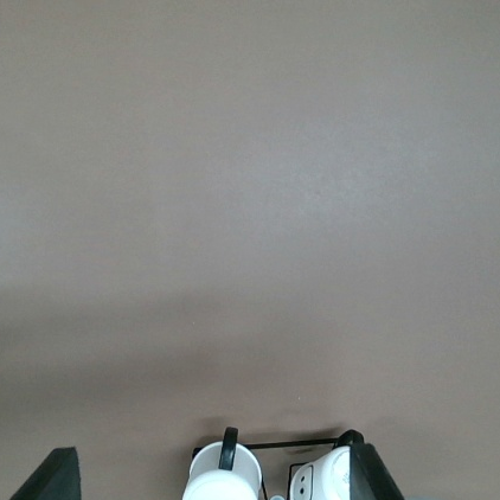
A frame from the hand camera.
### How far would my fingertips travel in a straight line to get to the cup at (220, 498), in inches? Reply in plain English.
Approximately 15.9 inches.

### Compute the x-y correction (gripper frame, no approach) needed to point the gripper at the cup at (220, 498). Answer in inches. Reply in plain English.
Go 0.6 inches left and 8.8 inches down.

